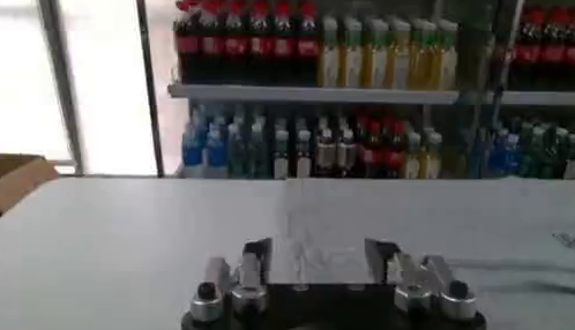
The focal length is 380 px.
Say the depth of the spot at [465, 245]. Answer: It's roughly 337 millimeters from the lens.
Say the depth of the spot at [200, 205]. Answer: It's roughly 391 millimeters from the lens.
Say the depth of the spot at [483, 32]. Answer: It's roughly 1022 millimeters from the lens.
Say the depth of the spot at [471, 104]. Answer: It's roughly 1092 millimeters from the lens.
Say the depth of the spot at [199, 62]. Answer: It's roughly 1141 millimeters from the lens.
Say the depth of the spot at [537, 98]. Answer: It's roughly 1130 millimeters from the lens.
